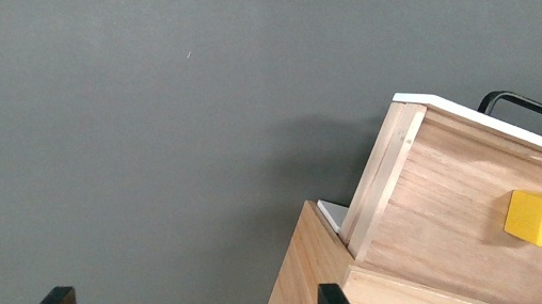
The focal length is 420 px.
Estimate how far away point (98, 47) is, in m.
0.53
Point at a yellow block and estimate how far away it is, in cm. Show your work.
Location: (536, 214)
Opposite edges: (533, 242), (539, 193)
Apparent size = sqrt((539 - 533)^2 + (242 - 193)^2) = 49 px
True size: about 5.1 cm
Depth = focal length * true size / apparent size = 420 * 5.1 / 49 = 43.7 cm
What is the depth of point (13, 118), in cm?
55.1
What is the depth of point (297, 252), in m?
0.54
